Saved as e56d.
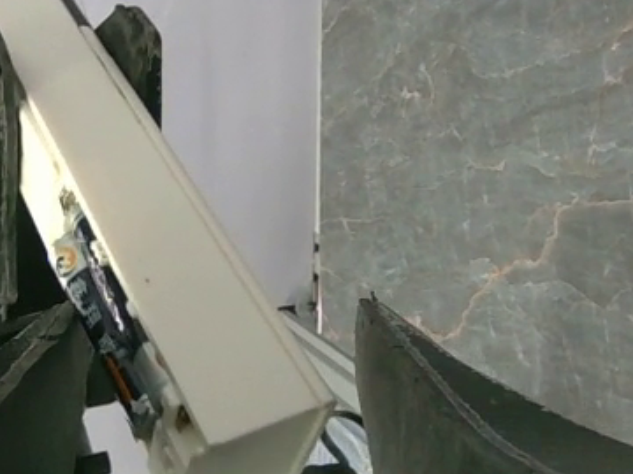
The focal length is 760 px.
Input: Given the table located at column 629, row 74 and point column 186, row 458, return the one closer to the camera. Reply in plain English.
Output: Pretty sure it's point column 186, row 458.
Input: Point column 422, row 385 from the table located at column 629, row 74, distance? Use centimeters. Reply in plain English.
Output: I'd say 33.4 centimetres.
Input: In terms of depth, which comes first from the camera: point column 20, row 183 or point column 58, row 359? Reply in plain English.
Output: Going with point column 58, row 359.
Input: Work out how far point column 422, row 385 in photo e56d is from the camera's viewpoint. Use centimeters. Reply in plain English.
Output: 10.2 centimetres.
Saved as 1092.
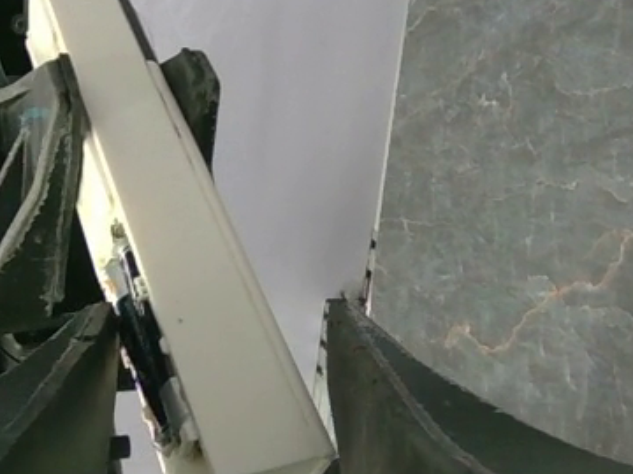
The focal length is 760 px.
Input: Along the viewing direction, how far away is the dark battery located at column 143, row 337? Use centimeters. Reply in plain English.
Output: The depth is 13.9 centimetres.
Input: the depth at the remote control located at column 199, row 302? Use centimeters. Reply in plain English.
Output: About 13.3 centimetres from the camera.
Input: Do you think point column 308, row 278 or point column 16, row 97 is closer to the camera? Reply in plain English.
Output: Point column 16, row 97 is closer to the camera.
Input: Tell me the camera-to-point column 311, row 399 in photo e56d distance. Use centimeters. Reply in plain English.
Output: Approximately 10.9 centimetres.
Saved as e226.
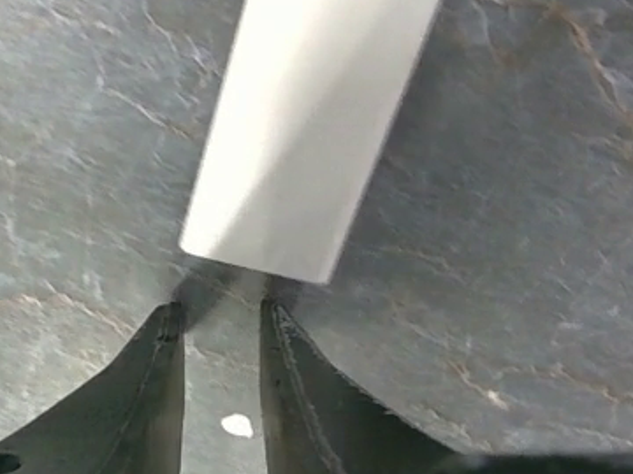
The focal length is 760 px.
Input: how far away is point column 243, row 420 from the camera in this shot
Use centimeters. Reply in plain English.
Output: Approximately 16.7 centimetres.
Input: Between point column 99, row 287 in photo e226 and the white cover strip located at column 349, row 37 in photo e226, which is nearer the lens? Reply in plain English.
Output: I'd say the white cover strip located at column 349, row 37 in photo e226.
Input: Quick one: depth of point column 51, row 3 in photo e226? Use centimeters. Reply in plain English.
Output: Estimated at 12.0 centimetres.
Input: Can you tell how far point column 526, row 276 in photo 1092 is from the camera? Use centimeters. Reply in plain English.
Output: Roughly 51.1 centimetres from the viewpoint.
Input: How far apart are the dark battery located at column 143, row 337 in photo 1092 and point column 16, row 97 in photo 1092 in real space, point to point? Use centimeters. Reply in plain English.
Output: Roughly 8.0 centimetres.
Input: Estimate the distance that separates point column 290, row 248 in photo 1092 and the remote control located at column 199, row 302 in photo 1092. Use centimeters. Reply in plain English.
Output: roughly 62.2 centimetres
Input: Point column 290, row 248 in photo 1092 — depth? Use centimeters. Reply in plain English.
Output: It's 75.5 centimetres away.
